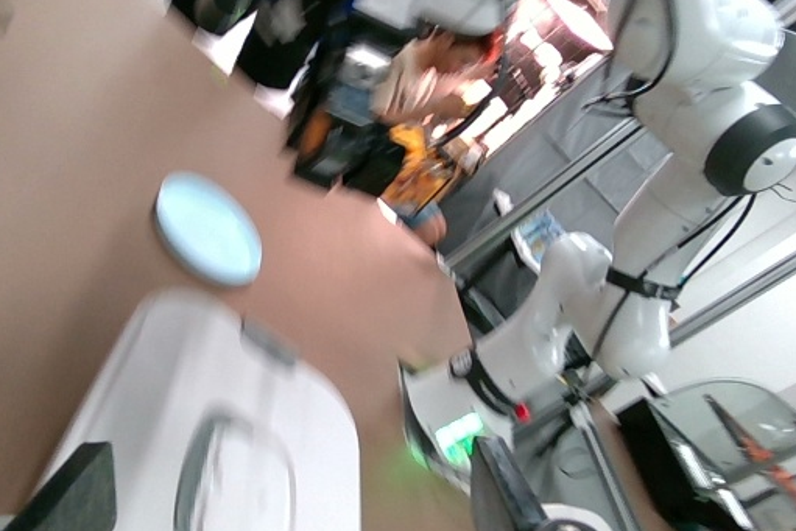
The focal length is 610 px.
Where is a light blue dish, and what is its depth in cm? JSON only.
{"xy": [207, 231], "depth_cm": 89.7}
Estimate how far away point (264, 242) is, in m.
1.042
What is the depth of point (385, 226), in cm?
158.6
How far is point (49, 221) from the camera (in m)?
0.697
